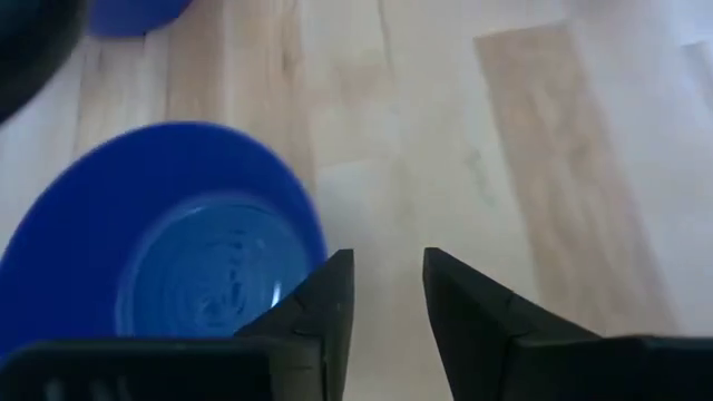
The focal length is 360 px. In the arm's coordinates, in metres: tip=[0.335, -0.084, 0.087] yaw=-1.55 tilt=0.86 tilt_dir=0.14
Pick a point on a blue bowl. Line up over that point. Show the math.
Blue bowl: at (167, 241)
Spot straight below the gripper: (399, 306)
Error right in the image ≈ -0.109 m
Error up in the image ≈ 0.031 m
Image right, in the arm's axes = (cos(yaw), sin(yaw)) = (cos(-1.55), sin(-1.55)) = (0.021, -1.000)
Image up, in the arm's axes = (-sin(yaw), cos(yaw)) = (1.000, 0.021)
Move = error right * image right + error up * image up = -0.109 * (0.021, -1.000) + 0.031 * (1.000, 0.021) = (0.029, 0.110) m
Target = tip + move = (0.335, -0.084) + (0.029, 0.110) = (0.364, 0.026) m
Distance to move = sqrt(0.029^2 + 0.110^2) = 0.114 m
Lined up already (within 0.02 m)? 0.114 >= 0.02, so no
